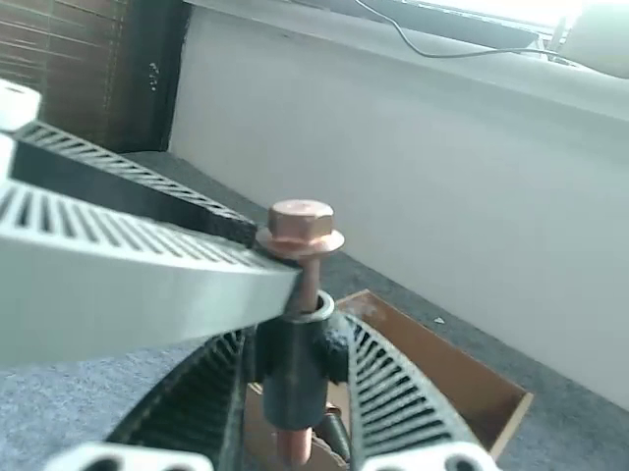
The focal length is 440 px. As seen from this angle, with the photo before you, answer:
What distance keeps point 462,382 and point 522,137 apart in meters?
0.240

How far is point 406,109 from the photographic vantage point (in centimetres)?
49.2

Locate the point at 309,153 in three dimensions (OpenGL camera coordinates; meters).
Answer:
(-0.022, 0.108, -0.582)

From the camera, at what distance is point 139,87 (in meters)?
0.683

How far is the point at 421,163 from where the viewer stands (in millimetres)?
492

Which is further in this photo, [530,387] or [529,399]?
[530,387]

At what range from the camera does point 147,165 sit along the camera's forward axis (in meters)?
0.684

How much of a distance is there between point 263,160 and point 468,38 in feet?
1.045

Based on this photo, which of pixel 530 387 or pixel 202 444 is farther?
pixel 530 387

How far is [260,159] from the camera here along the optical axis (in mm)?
635

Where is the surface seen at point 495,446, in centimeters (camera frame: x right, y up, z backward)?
(9.6, -12.0, -25.2)

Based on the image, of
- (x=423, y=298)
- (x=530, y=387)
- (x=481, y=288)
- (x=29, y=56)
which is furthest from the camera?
(x=29, y=56)

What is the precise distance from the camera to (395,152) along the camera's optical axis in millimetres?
509

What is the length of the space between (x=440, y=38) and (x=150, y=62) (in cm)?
46.2

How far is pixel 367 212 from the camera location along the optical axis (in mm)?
543

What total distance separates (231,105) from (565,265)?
486mm

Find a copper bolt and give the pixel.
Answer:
(305,229)

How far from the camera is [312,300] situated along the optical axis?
0.111 meters

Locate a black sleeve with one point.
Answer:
[292,378]
